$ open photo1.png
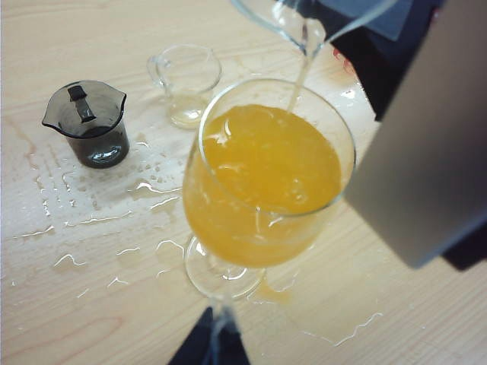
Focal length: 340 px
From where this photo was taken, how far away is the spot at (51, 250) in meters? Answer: It's about 0.294 metres away.
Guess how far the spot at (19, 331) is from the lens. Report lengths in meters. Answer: I'd say 0.264 metres.
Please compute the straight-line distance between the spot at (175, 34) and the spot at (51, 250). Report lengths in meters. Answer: Straight line: 0.282 metres.
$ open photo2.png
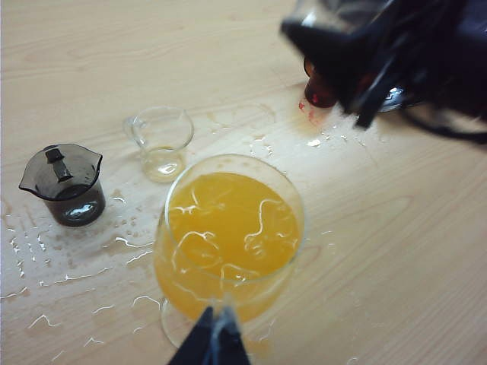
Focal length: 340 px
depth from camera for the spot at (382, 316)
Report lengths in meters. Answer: 0.350 metres or so.
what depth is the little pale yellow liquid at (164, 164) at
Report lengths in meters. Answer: 0.395 metres.
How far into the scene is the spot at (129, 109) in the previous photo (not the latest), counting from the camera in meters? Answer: The spot at (129, 109) in the previous photo (not the latest) sits about 0.366 metres away.
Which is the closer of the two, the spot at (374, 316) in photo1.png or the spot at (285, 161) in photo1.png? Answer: Going with the spot at (285, 161) in photo1.png.
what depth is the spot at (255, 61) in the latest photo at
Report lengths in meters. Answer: About 0.524 metres from the camera.
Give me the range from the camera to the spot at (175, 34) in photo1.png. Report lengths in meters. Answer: 0.423 metres or so.
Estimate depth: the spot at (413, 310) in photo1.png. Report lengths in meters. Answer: Approximately 0.323 metres.
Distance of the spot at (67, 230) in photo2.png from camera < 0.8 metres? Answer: yep
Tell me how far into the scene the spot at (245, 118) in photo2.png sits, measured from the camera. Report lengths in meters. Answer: Roughly 0.458 metres from the viewpoint.
